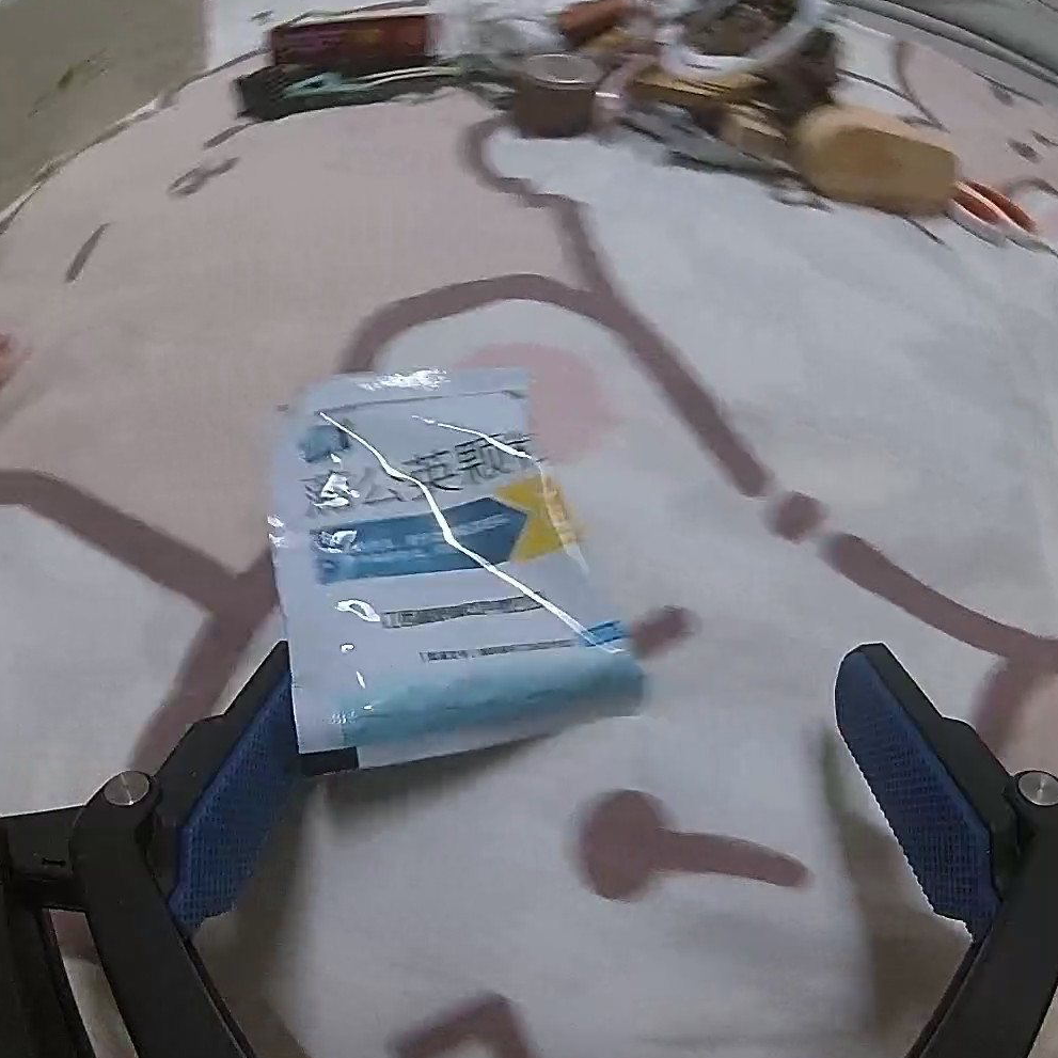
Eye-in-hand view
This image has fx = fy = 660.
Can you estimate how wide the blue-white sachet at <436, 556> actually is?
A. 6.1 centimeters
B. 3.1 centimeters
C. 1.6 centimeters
A
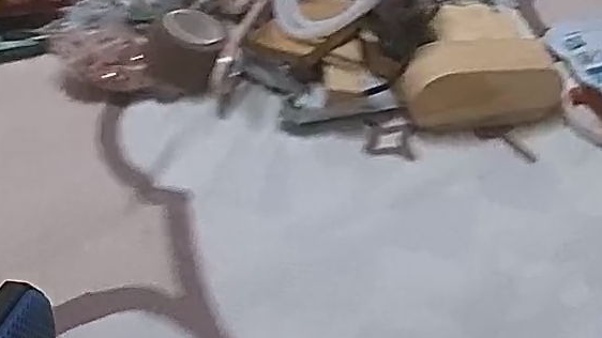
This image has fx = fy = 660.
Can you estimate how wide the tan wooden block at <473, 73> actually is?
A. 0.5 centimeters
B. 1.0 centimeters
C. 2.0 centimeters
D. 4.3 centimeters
D
